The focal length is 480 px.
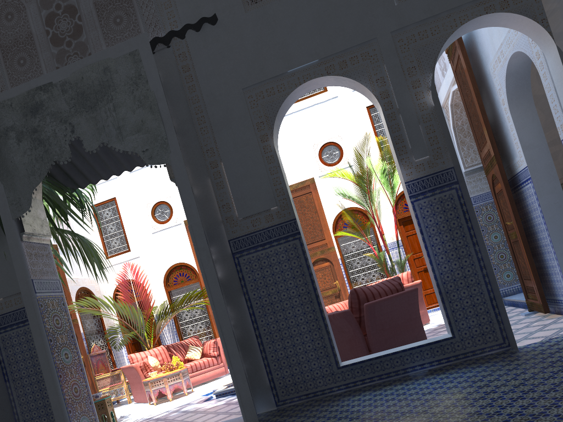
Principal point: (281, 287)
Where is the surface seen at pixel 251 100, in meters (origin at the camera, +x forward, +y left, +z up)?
(3.04, 0.19, 1.18)

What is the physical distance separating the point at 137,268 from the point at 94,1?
5304 mm

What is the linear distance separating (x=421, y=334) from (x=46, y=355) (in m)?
2.67

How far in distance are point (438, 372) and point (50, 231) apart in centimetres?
266

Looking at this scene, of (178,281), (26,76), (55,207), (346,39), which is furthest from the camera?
(178,281)

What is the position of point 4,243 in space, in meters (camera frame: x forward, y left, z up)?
(3.35, 1.92, 0.31)

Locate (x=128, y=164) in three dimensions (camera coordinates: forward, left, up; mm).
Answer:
(3904, 1241, 993)

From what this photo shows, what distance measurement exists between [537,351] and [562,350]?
0.15 metres

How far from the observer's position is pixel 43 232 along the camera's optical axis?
10.5 ft

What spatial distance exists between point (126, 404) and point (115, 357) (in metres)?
1.19

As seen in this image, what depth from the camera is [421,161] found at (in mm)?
2855

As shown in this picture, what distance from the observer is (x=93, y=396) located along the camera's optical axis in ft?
16.4

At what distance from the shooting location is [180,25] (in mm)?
3117

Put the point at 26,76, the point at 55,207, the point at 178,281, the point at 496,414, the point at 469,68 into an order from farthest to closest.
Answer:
the point at 178,281, the point at 469,68, the point at 55,207, the point at 26,76, the point at 496,414

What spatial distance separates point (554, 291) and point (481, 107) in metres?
1.60

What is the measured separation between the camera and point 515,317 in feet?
14.5

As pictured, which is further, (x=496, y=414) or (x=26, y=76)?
(x=26, y=76)

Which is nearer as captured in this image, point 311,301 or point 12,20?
point 311,301

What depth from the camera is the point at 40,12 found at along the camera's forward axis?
3.30 meters

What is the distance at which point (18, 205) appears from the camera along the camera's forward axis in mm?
3012

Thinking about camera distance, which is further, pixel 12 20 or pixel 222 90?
pixel 12 20

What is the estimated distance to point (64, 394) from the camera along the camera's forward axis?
2.99 meters

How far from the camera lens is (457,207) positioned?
9.25 ft
